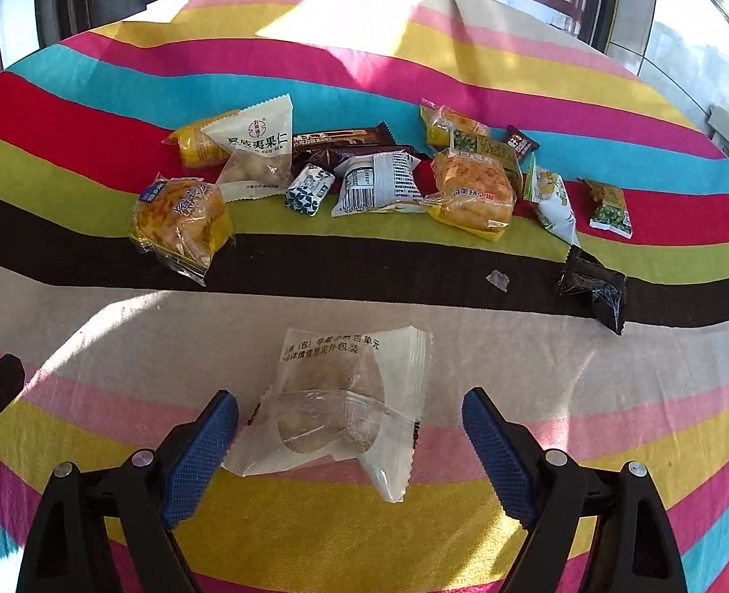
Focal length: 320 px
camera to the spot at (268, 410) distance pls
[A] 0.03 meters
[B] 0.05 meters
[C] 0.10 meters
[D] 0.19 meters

C

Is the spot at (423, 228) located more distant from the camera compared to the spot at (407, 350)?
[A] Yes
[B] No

A

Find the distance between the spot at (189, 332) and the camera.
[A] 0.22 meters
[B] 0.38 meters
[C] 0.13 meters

C

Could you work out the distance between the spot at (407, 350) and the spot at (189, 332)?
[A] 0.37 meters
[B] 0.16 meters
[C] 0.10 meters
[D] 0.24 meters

C

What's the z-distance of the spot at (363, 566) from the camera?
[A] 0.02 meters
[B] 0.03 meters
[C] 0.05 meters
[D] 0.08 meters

D

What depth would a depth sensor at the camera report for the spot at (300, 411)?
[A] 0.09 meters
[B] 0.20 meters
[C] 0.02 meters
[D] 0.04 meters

A

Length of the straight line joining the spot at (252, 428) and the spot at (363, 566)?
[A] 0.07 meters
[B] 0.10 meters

A

